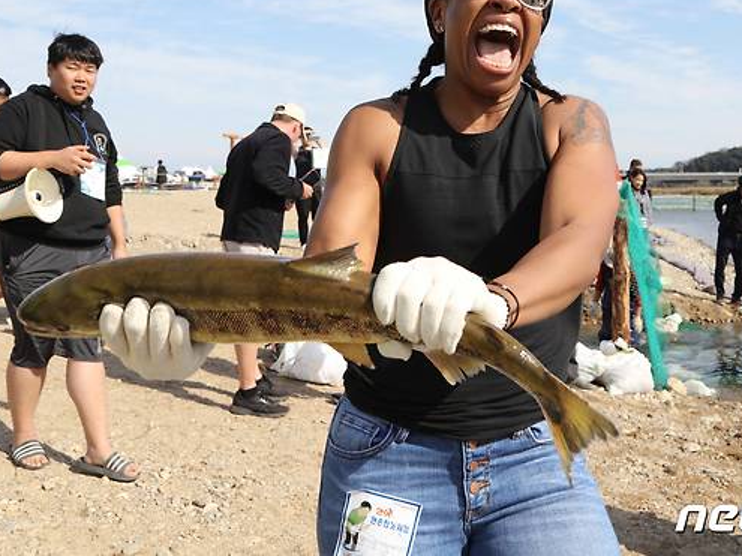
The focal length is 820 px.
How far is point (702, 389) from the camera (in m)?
9.883
